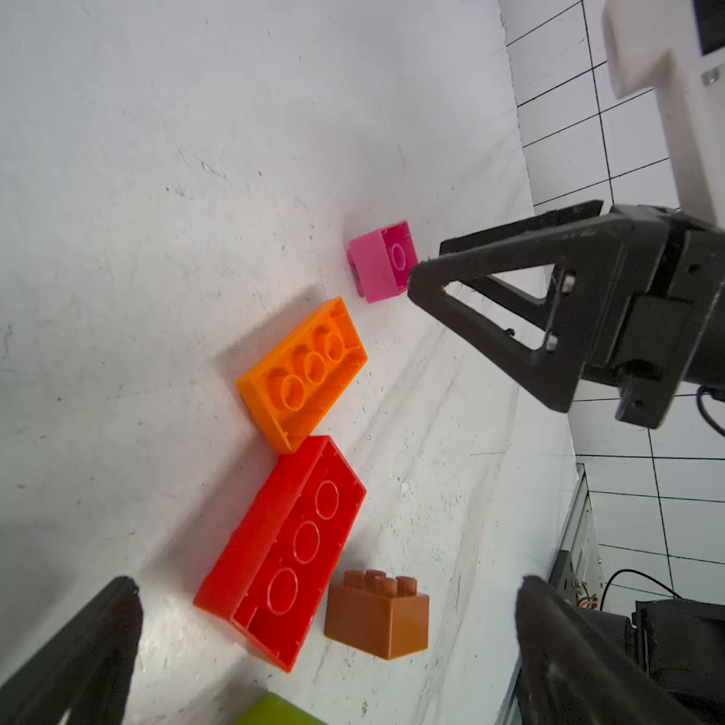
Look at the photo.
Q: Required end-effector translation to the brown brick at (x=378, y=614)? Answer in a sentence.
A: I can touch the brown brick at (x=378, y=614) with my fingertips by moving 2 centimeters right, 6 centimeters down and 4 centimeters forward.
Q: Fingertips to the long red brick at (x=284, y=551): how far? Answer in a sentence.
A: Right now, the long red brick at (x=284, y=551) is 4 centimeters from the gripper tips.
